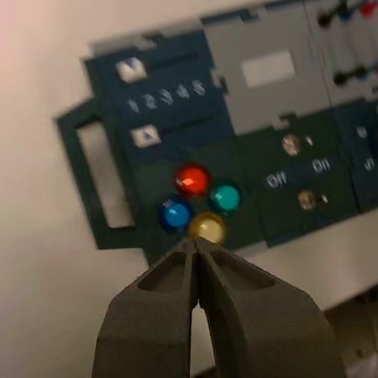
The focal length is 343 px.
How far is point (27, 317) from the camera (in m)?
0.36
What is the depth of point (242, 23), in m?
0.31
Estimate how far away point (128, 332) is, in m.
0.07
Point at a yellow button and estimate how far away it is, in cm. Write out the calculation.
Pixel: (207, 227)
Opposite edges: (190, 223), (225, 230)
Apparent span = sqrt((225 - 190)^2 + (230 - 223)^2) = 36 px
True span ≈ 3.2 cm
Distance = focal length * true span / apparent span = 343 * 3.2 / 36 = 30.5 cm
